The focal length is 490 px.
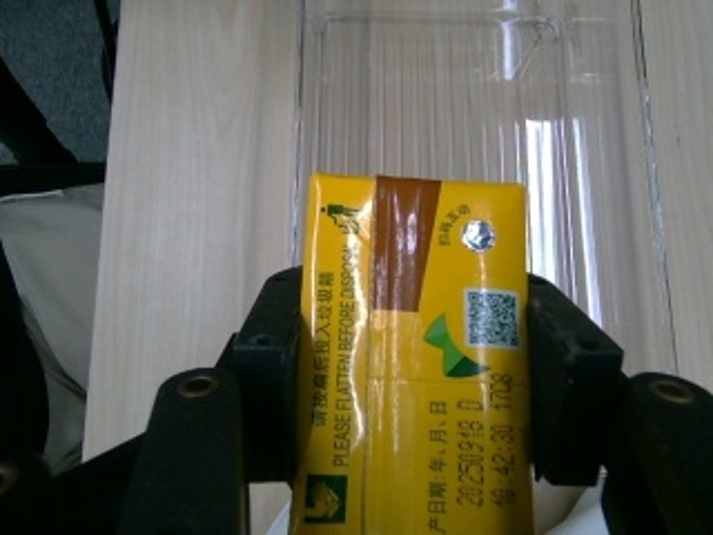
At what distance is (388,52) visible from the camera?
0.302 metres

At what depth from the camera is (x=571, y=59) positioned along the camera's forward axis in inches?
11.91

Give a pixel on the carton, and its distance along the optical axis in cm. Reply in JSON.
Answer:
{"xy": [415, 335], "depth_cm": 7.0}

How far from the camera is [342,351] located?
2.76 inches

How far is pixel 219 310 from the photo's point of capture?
0.270m

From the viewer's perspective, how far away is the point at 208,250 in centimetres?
27.6

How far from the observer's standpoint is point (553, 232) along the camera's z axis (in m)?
0.281

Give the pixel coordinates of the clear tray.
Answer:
(475, 101)

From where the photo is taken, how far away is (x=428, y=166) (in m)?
0.288

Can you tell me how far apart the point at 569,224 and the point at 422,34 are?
149 millimetres

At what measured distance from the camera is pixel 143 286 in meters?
0.272

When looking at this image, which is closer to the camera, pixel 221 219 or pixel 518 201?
pixel 518 201

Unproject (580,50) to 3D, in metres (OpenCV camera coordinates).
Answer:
(0.141, -0.137, 0.304)

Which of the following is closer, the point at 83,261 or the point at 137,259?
the point at 137,259

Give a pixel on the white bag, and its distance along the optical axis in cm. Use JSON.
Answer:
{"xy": [52, 277], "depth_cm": 36.1}

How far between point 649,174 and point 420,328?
282 mm

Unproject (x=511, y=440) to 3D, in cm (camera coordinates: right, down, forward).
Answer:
(2.2, 2.4, 6.7)

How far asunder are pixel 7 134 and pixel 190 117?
0.319 metres

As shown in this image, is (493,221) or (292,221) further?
(292,221)

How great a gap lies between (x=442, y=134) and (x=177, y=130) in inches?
6.27
